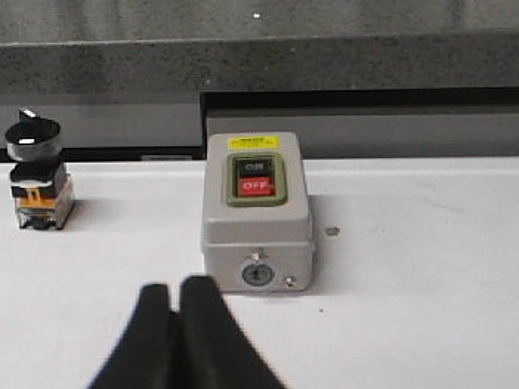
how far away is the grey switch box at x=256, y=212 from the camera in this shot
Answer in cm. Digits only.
38.2
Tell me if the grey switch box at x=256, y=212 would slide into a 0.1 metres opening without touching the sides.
Yes
